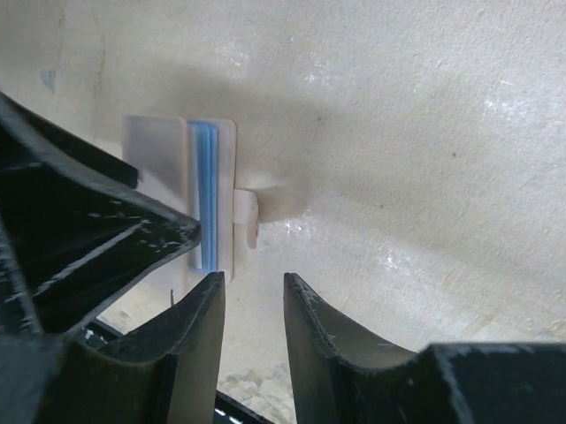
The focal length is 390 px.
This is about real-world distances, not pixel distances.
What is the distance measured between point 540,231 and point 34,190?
8.11 inches

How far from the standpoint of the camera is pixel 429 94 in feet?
0.60

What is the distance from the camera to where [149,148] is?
8.37 inches

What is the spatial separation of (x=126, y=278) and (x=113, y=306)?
17.2cm

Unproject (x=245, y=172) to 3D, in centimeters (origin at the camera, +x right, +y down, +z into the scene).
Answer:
(-2.3, -2.3, 22.8)

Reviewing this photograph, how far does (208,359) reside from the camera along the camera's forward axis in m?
0.09

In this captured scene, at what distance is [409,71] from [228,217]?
128 millimetres

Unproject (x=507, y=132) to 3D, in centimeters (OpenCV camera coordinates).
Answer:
(9.9, -3.5, 17.7)

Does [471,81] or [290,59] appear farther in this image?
[290,59]

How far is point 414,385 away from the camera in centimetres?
3.5

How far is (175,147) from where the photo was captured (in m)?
0.20

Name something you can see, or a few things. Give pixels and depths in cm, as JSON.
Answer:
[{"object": "cream-beige card holder", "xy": [159, 147], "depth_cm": 20.7}]

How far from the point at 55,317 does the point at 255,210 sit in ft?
0.41

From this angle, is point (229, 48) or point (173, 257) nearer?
point (173, 257)

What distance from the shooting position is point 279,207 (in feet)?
0.74

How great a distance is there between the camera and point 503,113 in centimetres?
17.6

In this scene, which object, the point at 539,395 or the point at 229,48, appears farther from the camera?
the point at 229,48

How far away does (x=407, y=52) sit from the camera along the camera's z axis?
0.604 ft
